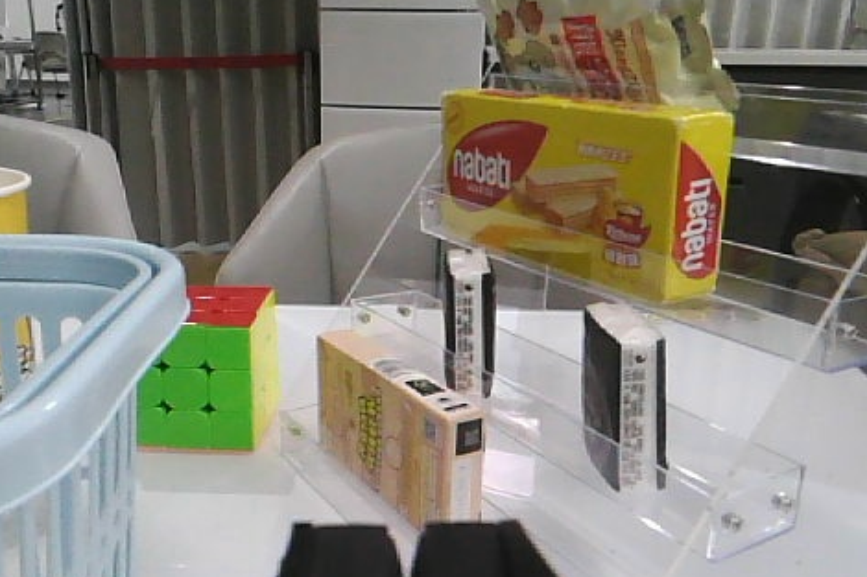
- i wonder if the yellow Nabati box at (594, 190) is wider than 7 cm
- Yep.
- I want to know how far the coloured cube at (209, 393) is from the camera. Use centimetres. Roughly is fine. Reply in plain English.
- The coloured cube at (209, 393) is at a depth of 60 cm.
- Range to the yellow Nabati box at (594, 190)? Use centimetres. Roughly is fine. Reply in plain English.
- The yellow Nabati box at (594, 190) has a depth from the camera of 47 cm.
- So how far away from us is the beige box at (403, 432) in this picture? Use centimetres. Roughly is fine. Reply in plain English.
- In this image, the depth of the beige box at (403, 432) is roughly 50 cm.
